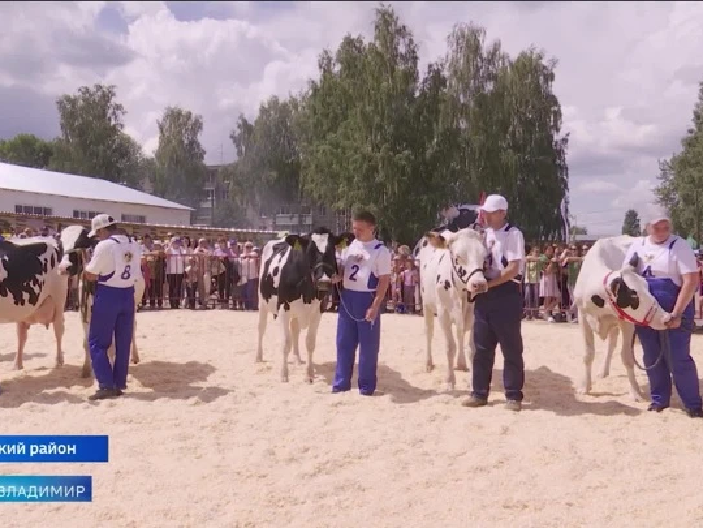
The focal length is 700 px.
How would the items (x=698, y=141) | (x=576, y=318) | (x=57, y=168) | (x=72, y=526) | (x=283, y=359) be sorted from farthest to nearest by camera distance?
(x=57, y=168) → (x=698, y=141) → (x=576, y=318) → (x=283, y=359) → (x=72, y=526)

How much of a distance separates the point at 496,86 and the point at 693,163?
38.4 ft

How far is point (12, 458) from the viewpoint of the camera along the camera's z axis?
521 centimetres

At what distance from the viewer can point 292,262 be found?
307 inches

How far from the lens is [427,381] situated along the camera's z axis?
8.04 metres

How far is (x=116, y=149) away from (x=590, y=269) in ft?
161

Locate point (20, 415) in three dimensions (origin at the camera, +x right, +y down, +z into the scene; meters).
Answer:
(-3.09, 1.41, 6.34)

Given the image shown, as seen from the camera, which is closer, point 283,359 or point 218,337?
point 283,359

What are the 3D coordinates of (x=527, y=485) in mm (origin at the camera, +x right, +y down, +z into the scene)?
(1168, 1469, 4709)

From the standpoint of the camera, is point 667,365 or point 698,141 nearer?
point 667,365

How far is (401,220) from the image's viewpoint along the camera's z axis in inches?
1228

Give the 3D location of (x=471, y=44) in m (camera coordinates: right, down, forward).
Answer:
(5.72, -10.43, 33.67)

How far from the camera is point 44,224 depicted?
70.1ft

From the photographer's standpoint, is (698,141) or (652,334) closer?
(652,334)

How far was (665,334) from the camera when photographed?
650 centimetres

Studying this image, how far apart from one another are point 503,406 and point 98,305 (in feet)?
13.4

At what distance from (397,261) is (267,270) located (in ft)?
26.2

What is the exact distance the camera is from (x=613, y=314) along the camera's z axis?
728 centimetres

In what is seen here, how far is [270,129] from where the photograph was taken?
4670cm

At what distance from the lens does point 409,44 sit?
3194 centimetres

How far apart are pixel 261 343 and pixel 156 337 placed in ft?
8.97

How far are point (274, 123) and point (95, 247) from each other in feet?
134

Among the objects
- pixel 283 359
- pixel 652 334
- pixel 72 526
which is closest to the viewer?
pixel 72 526
